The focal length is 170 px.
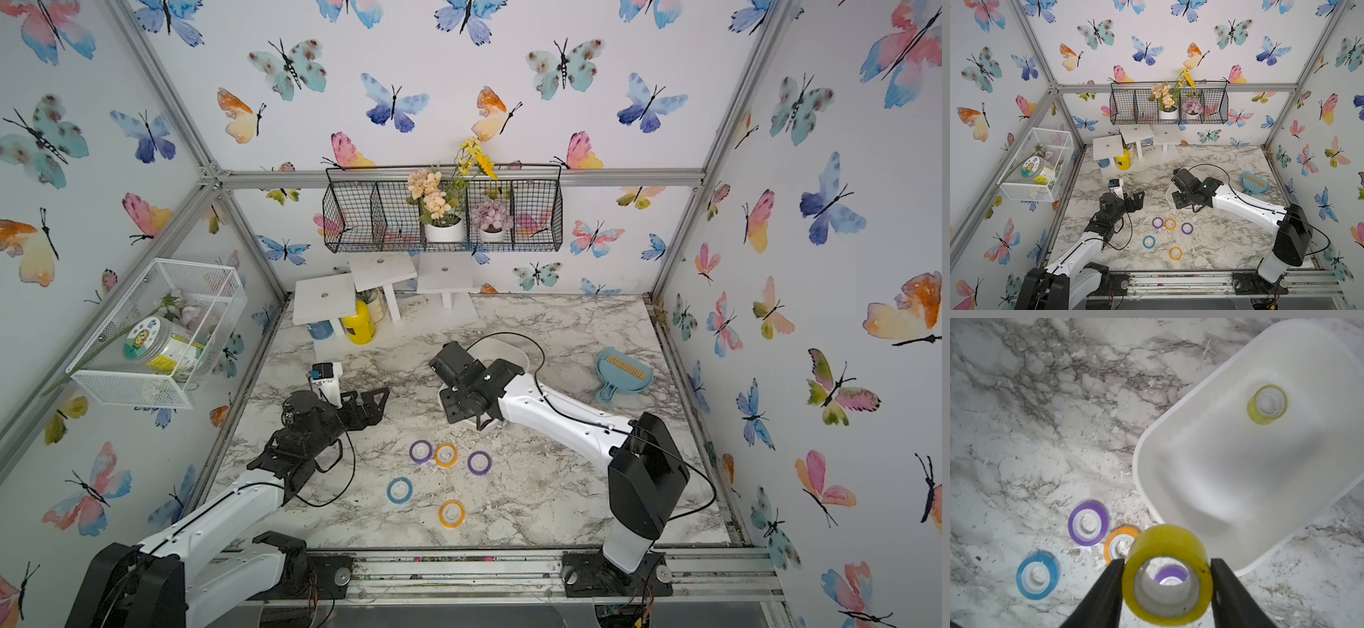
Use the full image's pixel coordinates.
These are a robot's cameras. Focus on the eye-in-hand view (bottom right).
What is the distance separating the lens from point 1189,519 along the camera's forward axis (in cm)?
22.7

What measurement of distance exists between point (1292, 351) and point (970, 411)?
428 mm

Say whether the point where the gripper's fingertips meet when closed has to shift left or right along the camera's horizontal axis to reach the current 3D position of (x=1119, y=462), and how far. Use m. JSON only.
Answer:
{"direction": "left", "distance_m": 0.055}

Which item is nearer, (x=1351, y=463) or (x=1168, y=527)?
(x=1168, y=527)

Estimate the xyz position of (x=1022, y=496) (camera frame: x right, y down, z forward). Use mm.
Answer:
(-189, 31, 252)

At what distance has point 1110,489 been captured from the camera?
0.242 metres

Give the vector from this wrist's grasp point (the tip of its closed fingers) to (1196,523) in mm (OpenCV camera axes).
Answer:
(49, 12, 131)

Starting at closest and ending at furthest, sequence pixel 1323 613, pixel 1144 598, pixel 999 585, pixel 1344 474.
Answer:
pixel 1144 598
pixel 1344 474
pixel 1323 613
pixel 999 585

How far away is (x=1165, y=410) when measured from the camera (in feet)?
0.782

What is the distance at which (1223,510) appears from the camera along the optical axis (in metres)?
0.224

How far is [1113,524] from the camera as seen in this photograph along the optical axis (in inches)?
9.47

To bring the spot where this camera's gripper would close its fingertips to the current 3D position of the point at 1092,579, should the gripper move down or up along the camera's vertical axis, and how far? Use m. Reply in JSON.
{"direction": "down", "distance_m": 0.085}

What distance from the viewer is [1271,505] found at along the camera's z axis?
212 mm

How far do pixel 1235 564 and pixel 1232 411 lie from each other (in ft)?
0.563

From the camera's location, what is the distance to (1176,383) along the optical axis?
23.8 cm

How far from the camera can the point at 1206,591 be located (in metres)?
0.083

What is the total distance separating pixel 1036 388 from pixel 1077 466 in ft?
0.399

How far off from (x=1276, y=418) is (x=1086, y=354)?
0.870 feet

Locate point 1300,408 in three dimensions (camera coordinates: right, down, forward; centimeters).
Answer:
(18.4, -7.7, 21.6)

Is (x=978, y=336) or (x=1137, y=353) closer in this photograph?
(x=1137, y=353)

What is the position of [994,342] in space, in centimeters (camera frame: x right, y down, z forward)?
(-23.7, -17.8, 26.1)

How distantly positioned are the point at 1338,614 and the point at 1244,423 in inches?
10.00

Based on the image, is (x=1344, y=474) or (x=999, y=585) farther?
(x=999, y=585)

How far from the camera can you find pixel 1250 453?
0.725 feet

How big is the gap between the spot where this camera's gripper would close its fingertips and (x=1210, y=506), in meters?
0.147

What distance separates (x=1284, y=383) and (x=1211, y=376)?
0.120 meters

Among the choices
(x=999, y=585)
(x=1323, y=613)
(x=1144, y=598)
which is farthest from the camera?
(x=999, y=585)
